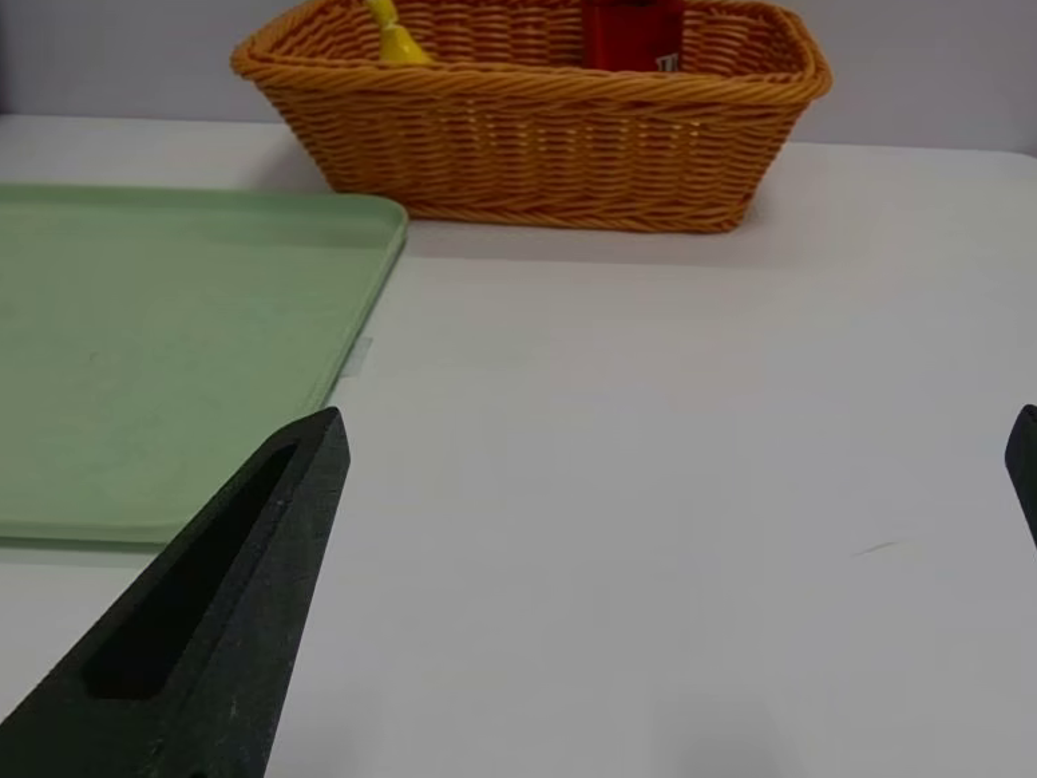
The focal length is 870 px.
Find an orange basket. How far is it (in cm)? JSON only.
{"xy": [501, 134], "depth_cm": 42.8}
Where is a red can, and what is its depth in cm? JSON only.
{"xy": [620, 43], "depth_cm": 47.0}
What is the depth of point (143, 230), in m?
0.454
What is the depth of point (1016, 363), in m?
0.377
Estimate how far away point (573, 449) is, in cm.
31.9
